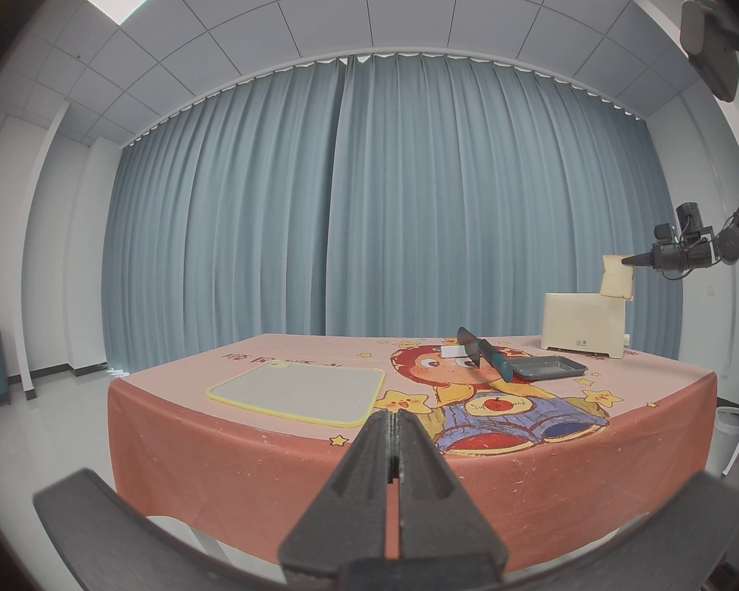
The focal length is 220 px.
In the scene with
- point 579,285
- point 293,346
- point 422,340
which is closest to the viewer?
point 293,346

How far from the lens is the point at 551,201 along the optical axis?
1114mm

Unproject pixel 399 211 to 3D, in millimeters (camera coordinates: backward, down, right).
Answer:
(-1233, -484, 169)

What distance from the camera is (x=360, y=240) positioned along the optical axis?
4.186 ft

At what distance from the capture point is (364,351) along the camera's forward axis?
57.7cm

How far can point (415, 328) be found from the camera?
49.16 inches

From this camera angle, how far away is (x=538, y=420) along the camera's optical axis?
0.660ft

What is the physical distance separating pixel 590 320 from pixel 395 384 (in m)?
0.51

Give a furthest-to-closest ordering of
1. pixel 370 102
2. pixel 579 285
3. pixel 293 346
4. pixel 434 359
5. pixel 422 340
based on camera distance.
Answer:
1. pixel 370 102
2. pixel 579 285
3. pixel 422 340
4. pixel 293 346
5. pixel 434 359

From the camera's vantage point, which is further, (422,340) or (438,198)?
(438,198)

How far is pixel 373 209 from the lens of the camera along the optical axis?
4.188 feet

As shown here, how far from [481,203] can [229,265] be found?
1.70 metres

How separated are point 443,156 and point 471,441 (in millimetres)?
1505

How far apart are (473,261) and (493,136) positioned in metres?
0.90

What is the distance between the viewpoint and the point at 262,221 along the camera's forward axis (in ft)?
4.42

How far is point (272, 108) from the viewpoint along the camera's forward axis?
1379 millimetres

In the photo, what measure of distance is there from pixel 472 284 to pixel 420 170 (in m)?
0.76

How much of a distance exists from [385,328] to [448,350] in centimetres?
79.9

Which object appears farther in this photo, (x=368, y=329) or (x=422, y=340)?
(x=368, y=329)

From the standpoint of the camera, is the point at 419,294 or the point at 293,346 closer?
the point at 293,346

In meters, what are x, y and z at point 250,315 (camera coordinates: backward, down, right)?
(-1.401, 0.131, -0.795)

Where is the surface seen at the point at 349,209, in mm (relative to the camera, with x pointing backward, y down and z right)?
(-1314, -523, -124)

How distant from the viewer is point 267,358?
491 millimetres
